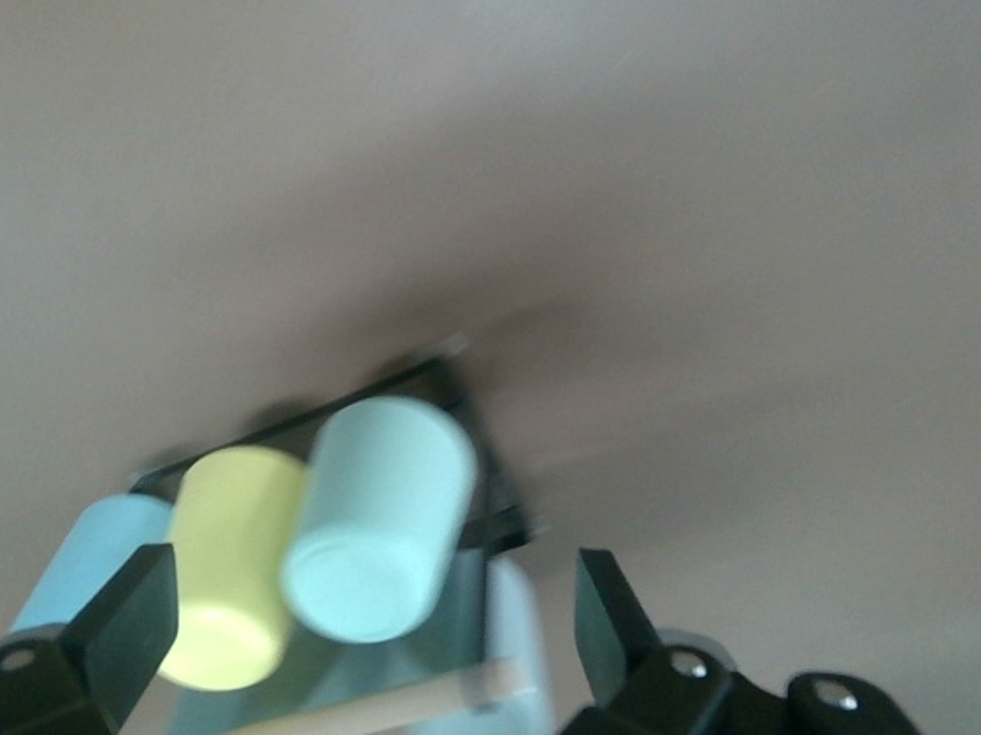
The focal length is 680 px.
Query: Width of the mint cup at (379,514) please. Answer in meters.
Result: 0.067 meters
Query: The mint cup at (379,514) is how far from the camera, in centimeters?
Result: 26.2 centimeters
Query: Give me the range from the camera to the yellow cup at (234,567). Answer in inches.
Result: 11.2 inches
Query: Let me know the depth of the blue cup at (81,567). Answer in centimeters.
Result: 32.1 centimeters
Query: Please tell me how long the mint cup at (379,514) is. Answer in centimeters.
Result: 10.5 centimeters
